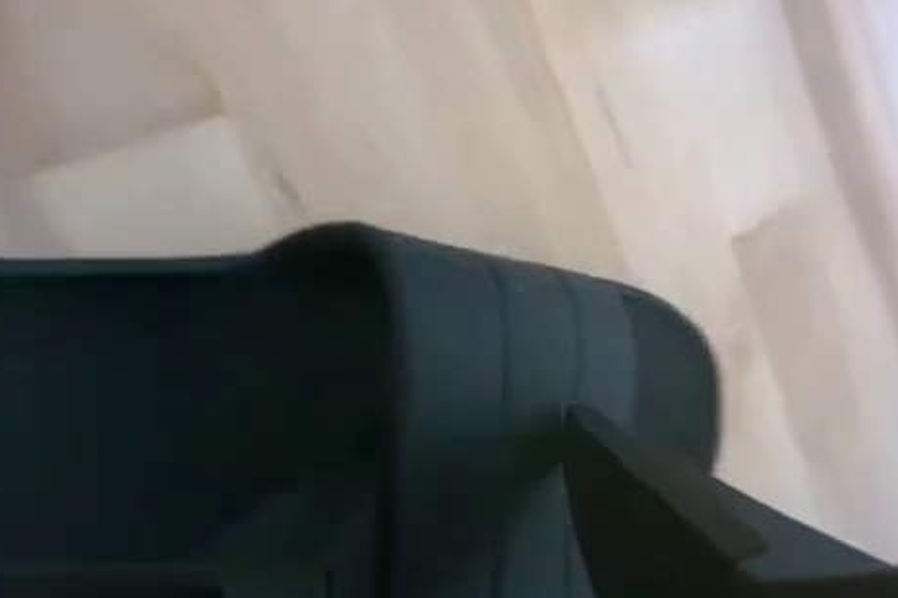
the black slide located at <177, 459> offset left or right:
6 centimetres left
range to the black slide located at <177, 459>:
11 centimetres
